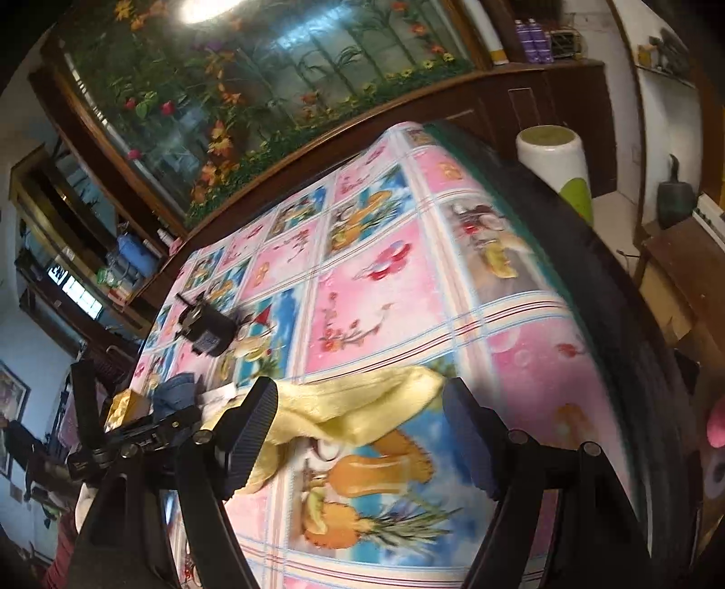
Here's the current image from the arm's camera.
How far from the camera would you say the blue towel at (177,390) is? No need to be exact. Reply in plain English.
The blue towel at (177,390) lies at roughly 0.29 meters from the camera.
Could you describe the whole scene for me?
A tilted view shows a table covered with a colourful cloth printed with fruit and flowers in pink and blue squares. A crumpled yellow cloth lies near the dark gripper fingers, with a black object and a bunched blue cloth towards the left. Behind the table is a large wood-framed panel decorated with plants and flowers, and a white container with a green patch stands off to the right.
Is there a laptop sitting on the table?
No, there isn't a laptop on the table.
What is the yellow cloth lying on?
The table with a patterned cover
